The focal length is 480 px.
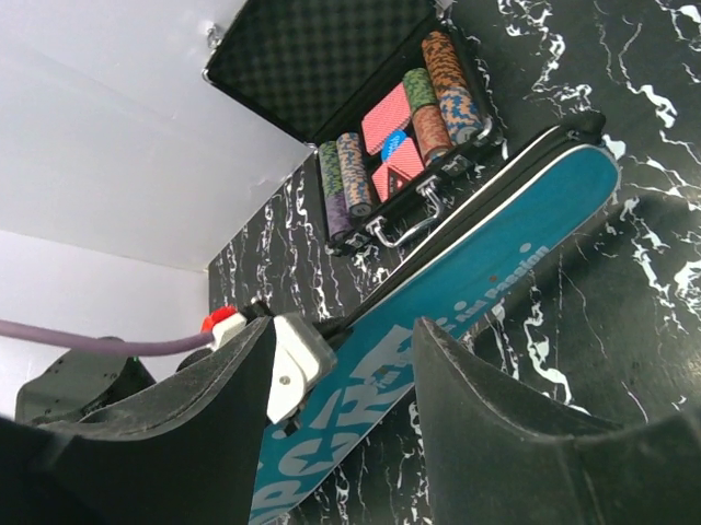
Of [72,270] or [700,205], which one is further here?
[72,270]

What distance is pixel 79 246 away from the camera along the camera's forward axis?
101.0 cm

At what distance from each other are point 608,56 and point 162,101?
635 mm

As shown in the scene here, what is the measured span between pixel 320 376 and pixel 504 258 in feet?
0.690

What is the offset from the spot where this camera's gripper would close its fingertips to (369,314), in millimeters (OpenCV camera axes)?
(19, 23, 253)

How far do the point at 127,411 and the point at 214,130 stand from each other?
2.673 ft

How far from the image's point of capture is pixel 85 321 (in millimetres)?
940

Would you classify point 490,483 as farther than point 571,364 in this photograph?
No

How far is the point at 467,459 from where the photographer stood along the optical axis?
81 mm

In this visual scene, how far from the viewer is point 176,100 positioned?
764 millimetres

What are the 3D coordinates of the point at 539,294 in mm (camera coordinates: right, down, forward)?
(186, 32, 466)

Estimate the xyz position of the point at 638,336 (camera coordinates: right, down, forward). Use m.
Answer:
(0.238, 0.061, 0.389)

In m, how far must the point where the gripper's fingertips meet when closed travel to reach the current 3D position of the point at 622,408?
0.342

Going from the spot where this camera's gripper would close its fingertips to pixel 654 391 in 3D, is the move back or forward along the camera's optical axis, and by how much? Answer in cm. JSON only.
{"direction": "forward", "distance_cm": 22.2}

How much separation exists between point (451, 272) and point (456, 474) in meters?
0.310

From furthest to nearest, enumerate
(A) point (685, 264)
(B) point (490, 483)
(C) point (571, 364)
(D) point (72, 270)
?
(D) point (72, 270)
(C) point (571, 364)
(A) point (685, 264)
(B) point (490, 483)

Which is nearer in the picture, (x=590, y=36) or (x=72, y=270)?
(x=590, y=36)

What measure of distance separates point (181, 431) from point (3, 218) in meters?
1.064

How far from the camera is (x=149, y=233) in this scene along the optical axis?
1.017 m

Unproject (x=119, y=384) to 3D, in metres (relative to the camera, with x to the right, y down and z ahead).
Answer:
(-0.124, 0.066, 0.252)

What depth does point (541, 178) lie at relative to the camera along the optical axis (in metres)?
0.340

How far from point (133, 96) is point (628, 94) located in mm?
687

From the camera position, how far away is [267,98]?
0.740 meters

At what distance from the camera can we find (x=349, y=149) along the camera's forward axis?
70.8 cm

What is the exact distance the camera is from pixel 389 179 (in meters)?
0.650

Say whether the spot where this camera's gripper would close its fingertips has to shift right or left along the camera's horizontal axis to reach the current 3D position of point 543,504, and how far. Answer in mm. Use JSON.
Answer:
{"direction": "right", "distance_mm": 26}

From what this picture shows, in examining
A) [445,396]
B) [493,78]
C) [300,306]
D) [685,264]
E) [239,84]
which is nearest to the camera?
[445,396]
